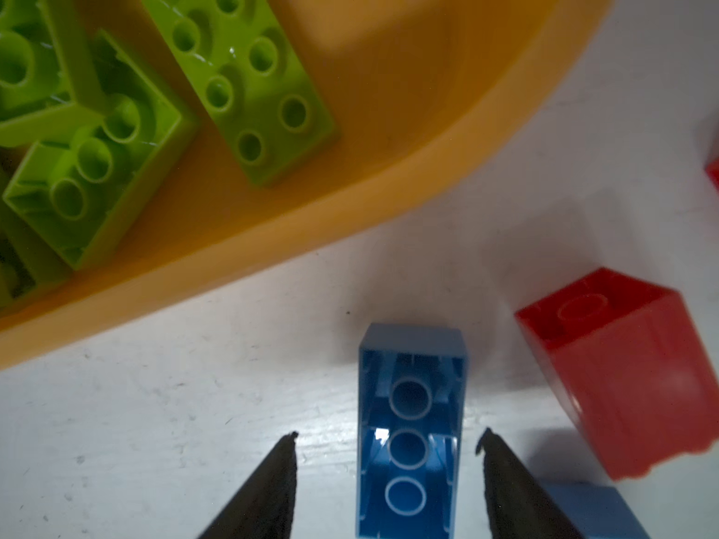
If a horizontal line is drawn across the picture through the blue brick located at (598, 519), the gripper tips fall above it.
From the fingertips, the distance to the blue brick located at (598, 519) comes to 7.0 cm.
